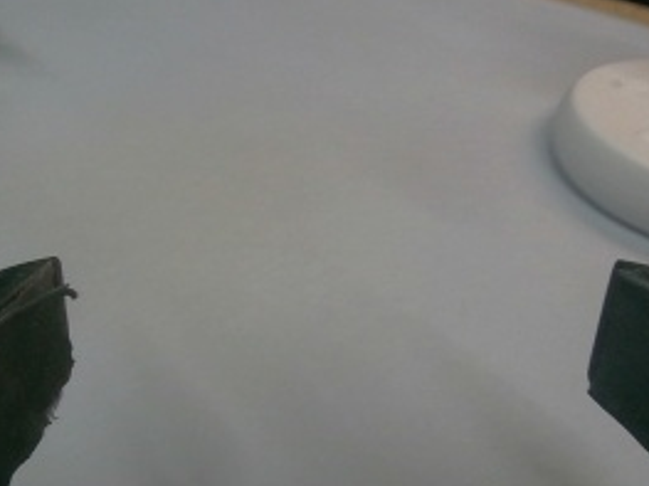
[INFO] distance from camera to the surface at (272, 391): 16.4 cm.
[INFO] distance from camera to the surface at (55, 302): 7.8 cm.
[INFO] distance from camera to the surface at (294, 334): 18.0 cm.
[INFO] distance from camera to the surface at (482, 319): 19.1 cm.
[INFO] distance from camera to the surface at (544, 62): 34.1 cm.
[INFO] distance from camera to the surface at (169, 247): 20.6 cm.
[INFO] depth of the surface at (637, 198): 22.0 cm.
